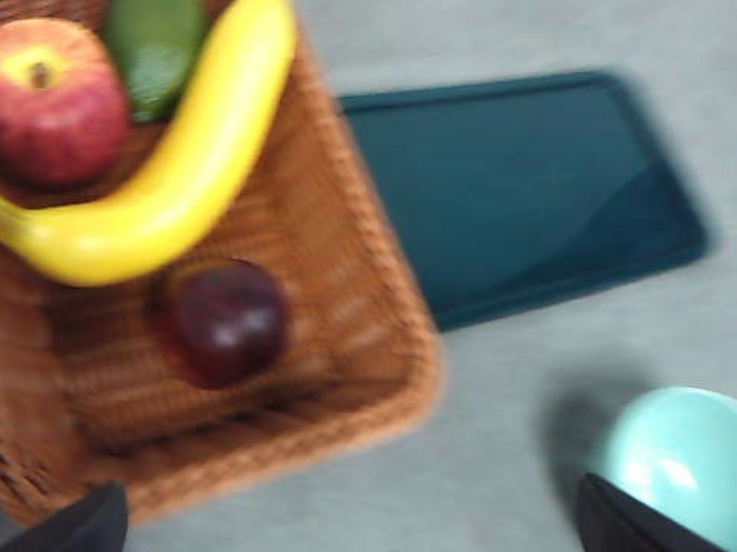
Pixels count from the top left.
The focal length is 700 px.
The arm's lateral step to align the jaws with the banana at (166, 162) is 4 in to the left.
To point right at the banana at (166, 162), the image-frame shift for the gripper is up.
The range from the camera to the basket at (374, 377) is 13 in.
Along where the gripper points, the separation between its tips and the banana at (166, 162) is 9 in.
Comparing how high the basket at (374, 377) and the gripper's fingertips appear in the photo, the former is higher.
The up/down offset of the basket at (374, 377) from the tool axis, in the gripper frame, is 3 in down.
